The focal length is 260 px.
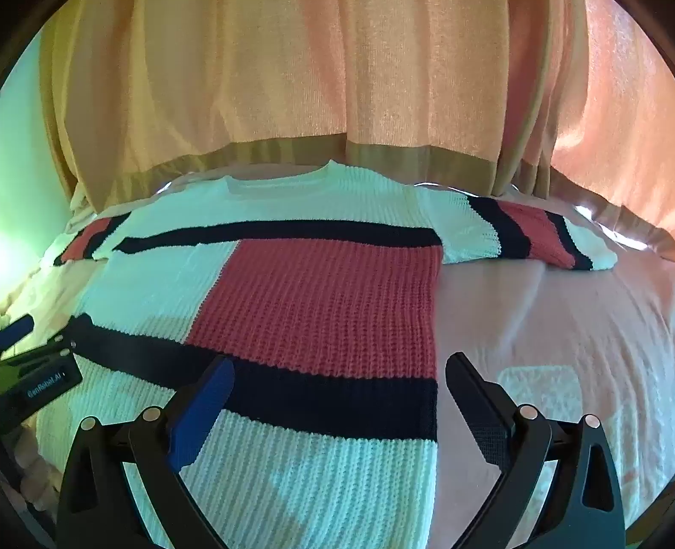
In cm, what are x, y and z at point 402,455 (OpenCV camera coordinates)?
(4.4, 12.2, 14.4)

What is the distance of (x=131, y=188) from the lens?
45.0 cm

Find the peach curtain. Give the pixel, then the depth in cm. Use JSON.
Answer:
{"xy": [296, 83], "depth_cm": 36.1}

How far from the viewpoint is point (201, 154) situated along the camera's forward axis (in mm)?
448

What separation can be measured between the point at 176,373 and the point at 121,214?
0.47 meters

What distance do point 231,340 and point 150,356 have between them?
89 millimetres

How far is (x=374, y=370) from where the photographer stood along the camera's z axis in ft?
0.63

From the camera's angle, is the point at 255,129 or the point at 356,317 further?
the point at 255,129

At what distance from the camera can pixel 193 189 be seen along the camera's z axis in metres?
0.45

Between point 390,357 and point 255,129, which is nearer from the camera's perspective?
point 390,357

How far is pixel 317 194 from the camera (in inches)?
15.48

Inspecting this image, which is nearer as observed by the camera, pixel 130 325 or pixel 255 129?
pixel 130 325

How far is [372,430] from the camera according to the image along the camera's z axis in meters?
0.16

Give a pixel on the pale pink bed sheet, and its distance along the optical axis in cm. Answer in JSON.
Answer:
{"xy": [552, 322], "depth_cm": 21.9}

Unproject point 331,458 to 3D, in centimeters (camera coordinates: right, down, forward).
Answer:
(-0.4, 12.3, 14.6)

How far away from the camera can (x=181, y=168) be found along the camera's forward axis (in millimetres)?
466

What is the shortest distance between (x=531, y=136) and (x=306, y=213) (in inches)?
16.90

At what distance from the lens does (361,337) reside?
0.21 m

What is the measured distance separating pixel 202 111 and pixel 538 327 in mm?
614
